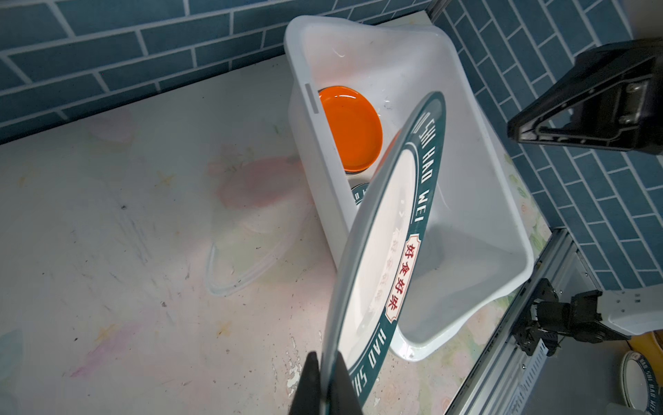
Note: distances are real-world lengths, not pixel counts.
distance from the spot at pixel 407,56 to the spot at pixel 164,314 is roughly twenty-two inches
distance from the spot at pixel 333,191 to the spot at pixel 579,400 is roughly thirty-four inches
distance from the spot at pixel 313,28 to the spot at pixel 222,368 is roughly seventeen inches
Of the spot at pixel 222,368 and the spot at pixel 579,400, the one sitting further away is the spot at pixel 579,400.
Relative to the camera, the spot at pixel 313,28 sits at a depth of twelve inches.
